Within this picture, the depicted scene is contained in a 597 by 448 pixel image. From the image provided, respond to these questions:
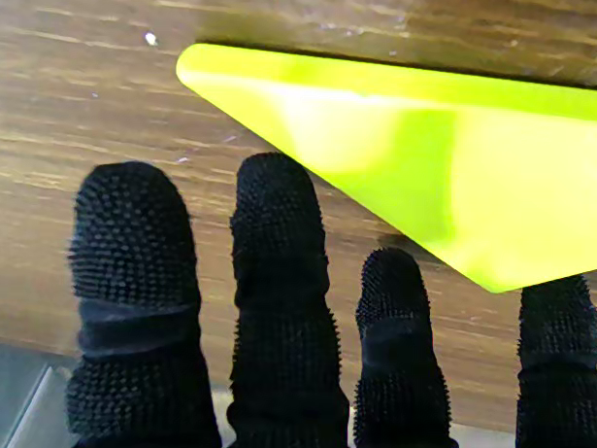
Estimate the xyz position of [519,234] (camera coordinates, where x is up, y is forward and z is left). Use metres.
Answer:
(-0.002, 0.114, -0.050)

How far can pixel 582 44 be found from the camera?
0.08 m

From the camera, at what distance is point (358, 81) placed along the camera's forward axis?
0.307ft

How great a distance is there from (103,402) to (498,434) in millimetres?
283

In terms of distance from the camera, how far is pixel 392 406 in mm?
112

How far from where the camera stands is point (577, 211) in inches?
4.03

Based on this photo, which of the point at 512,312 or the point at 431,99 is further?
the point at 512,312

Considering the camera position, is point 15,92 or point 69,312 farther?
point 69,312

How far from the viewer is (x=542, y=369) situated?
11.7cm

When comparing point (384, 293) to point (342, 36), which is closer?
point (342, 36)

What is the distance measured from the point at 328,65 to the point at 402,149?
2.1 cm

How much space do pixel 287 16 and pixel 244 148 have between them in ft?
0.14

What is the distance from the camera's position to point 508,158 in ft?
0.31

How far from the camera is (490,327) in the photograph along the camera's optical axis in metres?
0.18

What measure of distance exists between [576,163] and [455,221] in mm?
31

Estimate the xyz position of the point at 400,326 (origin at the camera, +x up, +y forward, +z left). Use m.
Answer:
(-0.024, 0.121, -0.024)

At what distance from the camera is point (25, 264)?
24.5cm

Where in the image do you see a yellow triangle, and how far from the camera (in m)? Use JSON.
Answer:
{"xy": [482, 157], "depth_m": 0.097}
